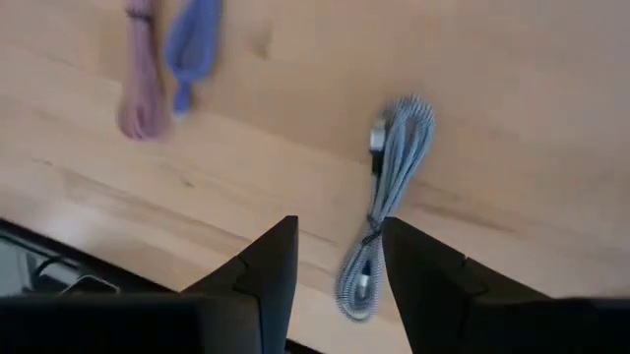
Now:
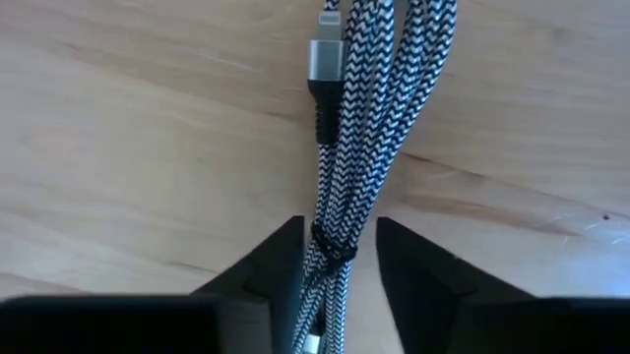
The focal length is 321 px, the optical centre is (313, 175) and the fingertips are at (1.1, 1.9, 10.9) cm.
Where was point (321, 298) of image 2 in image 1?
[370, 251]
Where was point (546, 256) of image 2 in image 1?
[500, 243]
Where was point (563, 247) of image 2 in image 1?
[510, 238]
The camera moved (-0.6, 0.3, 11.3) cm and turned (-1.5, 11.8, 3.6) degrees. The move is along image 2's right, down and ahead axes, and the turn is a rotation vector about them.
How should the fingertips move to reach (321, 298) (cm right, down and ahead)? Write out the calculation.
In image 1: (370, 251)
Lens distortion: small
Corrected for the turn = (370, 251) rotated by (1.5, -11.8, -3.6) degrees = (307, 239)
Parallax in y = 239 − 298 = -59 px
Pixels from centre = 239 − 175 = 64 px
Depth = (focal length × move down − pixels from centre × move ahead) / parallax = (321 × 0.3 − 64 × 11.3) / (-59) = (96.3 − 723.2) / (-59) = -626.9 / (-59) = 10.6 cm
Right of the camera = (x − centre x) × depth / focal length = (321 − 313) × 10.6 / 321 = 0.3 cm
Down from the camera = (y − centre y) × depth / focal length = (298 − 175) × 10.6 / 321 = 4.1 cm
From the fingertips = (right, down, depth) − fingertips = (0.3, 4.1, 10.6) − (1.1, 1.9, 10.9) = (-0.8, 2.2, -0.3) cm
Would the fingertips close on that exact spot? no
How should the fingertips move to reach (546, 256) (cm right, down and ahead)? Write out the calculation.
In image 1: (500, 243)
Lens distortion: small
Corrected for the turn = (500, 243) rotated by (1.5, -11.8, -3.6) degrees = (422, 220)
Parallax in x = 422 − 546 = -124 px
Pixels from centre = 422 − 313 = 109 px
Depth = (focal length × move right − pixels from centre × move ahead) / parallax = (321 × (-0.6) − 109 × 11.3) / (-124) = (-192.6 − 1231.7) / (-124) = -1424.3 / (-124) = 11.5 cm
Right of the camera ≈ 8.5 cm
Down from the camera ≈ 2.9 cm
From the fingertips = (right, down, depth) − fingertips = (8.5, 2.9, 11.5) − (1.1, 1.9, 10.9) = (7.4, 1.0, 0.6) cm
Would the fingertips close on that exact spot? no
